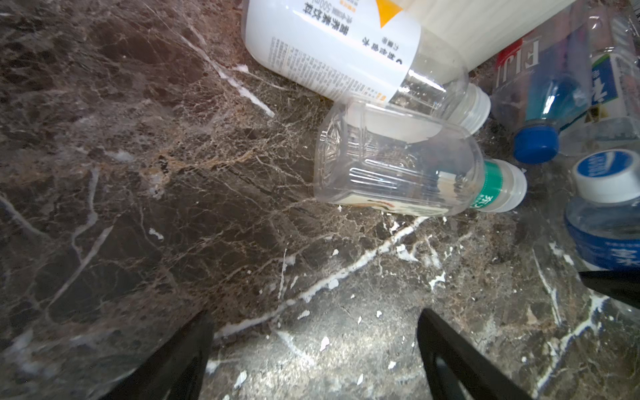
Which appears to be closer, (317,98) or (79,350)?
(79,350)

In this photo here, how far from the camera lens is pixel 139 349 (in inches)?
4.88

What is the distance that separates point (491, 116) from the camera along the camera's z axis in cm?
25.2

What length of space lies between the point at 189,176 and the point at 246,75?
0.277 ft

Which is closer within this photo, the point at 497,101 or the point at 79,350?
the point at 79,350

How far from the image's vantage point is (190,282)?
0.450 feet

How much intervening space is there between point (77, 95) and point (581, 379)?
0.464 metres

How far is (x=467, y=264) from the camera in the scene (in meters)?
0.201

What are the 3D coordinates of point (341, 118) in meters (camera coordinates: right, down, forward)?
(0.016, -0.041, 0.131)

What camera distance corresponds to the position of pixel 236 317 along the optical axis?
140 mm

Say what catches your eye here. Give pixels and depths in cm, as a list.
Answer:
- blue-capped Fiji bottle (540, 103): 20.6 cm

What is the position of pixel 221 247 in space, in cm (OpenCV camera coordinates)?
(-6.0, 3.3, 14.6)

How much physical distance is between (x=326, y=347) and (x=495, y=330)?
0.157m

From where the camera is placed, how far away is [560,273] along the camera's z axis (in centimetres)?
23.3

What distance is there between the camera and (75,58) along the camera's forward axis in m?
0.142

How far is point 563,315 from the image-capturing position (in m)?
0.223

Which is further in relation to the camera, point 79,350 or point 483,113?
point 483,113

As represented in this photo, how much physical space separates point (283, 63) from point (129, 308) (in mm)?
161
